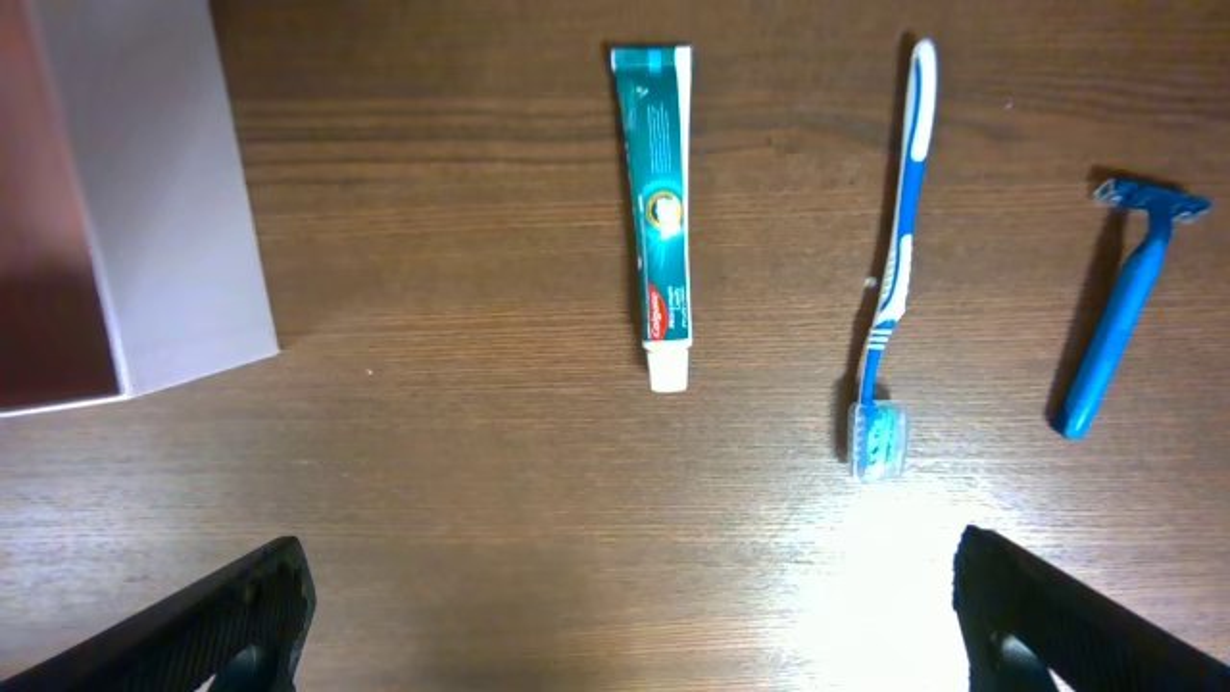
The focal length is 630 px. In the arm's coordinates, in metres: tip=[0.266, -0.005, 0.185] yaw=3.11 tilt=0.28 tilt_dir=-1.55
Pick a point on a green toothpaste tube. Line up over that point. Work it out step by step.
Green toothpaste tube: at (650, 70)
Spot straight below the gripper: (617, 357)
Gap right in the picture ≈ 0.013 m
Gap up in the picture ≈ 0.125 m
Picture right, in the arm's axes = (cos(yaw), sin(yaw)) = (cos(3.11), sin(3.11)) = (-1.000, 0.032)
Picture up, in the arm's axes = (-sin(yaw), cos(yaw)) = (-0.032, -1.000)
Move = gap right × picture right + gap up × picture up = 0.013 × (-1.000, 0.032) + 0.125 × (-0.032, -1.000) = (-0.017, -0.125) m
Goal = tip + move = (0.266, -0.005) + (-0.017, -0.125) = (0.249, -0.130) m
Length of the move = √((-0.017)² + (-0.125)²) = 0.126 m
Lined up to begin with (within 0.02 m)? 0.126 ≥ 0.02, so no
